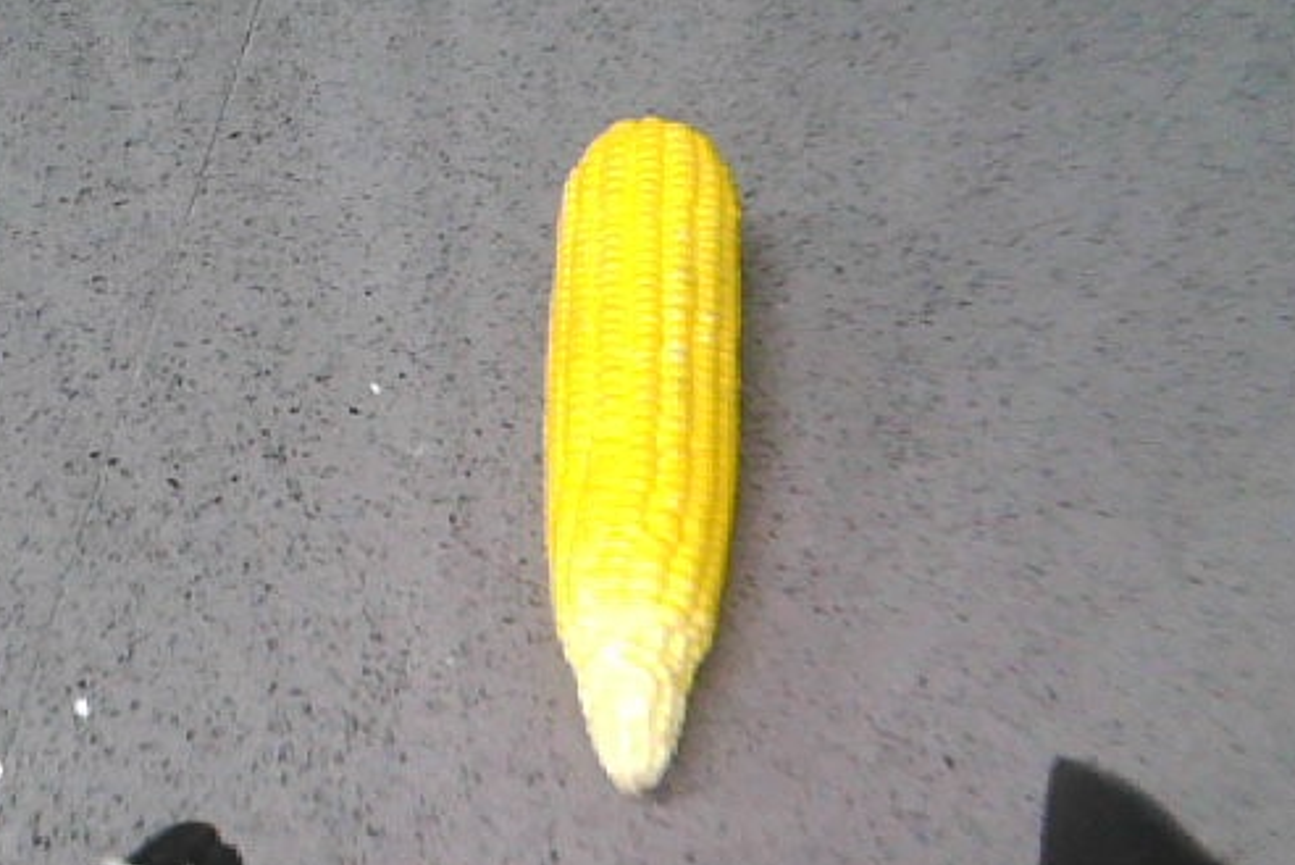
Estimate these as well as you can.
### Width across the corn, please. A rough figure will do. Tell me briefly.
45 mm wide.

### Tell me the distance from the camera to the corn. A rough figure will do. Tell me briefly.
I'd say 311 mm.

